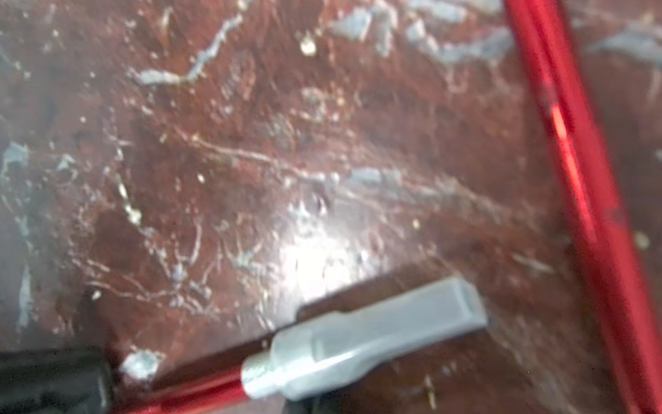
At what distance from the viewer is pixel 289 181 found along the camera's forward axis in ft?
0.29

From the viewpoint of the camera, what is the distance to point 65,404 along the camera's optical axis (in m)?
0.11

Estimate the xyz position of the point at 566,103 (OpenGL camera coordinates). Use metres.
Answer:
(0.034, 0.014, -0.064)

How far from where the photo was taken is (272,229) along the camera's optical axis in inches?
3.71

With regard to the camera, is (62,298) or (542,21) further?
(62,298)

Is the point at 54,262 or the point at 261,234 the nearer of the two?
the point at 261,234

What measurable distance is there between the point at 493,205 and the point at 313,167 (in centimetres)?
3.4

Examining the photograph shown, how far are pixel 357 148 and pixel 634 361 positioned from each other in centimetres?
5.3

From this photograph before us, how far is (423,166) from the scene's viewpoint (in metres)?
0.08

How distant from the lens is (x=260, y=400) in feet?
0.35

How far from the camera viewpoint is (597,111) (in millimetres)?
69

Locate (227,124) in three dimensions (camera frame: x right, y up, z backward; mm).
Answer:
(-22, 17, -91)

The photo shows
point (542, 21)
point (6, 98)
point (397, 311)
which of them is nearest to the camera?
point (542, 21)

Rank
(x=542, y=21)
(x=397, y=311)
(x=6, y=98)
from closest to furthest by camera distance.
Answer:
(x=542, y=21) < (x=397, y=311) < (x=6, y=98)

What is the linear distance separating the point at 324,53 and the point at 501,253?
46mm

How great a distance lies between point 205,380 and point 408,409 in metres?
0.05

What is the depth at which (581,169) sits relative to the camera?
0.07 m

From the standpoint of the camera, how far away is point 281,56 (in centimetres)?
8.3

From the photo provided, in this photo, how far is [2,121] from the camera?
0.11m

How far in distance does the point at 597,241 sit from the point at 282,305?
0.06 metres

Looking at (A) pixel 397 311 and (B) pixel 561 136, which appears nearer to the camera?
(B) pixel 561 136

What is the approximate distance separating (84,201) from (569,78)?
0.11m

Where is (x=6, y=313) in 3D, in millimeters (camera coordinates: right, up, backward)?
(-102, -31, -135)
